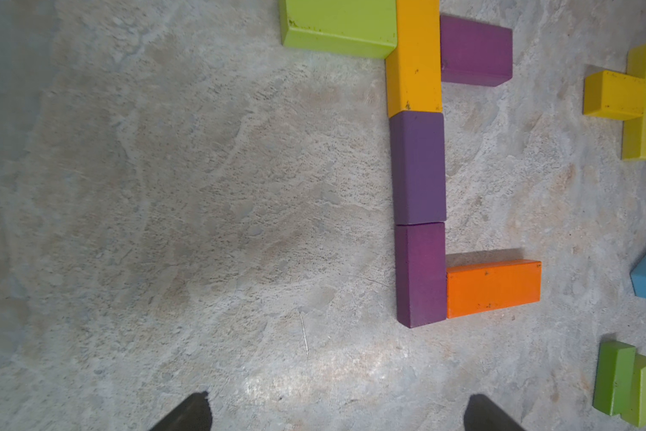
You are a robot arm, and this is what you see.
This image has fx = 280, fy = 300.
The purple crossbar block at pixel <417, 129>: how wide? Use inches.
My estimate is 1.2in.

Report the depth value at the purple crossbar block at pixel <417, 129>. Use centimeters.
The purple crossbar block at pixel <417, 129> sits about 16.0cm away.

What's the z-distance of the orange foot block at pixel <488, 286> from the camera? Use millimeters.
Maybe 190mm.

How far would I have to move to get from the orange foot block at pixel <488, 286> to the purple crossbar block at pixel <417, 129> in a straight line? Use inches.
Just about 4.2in.

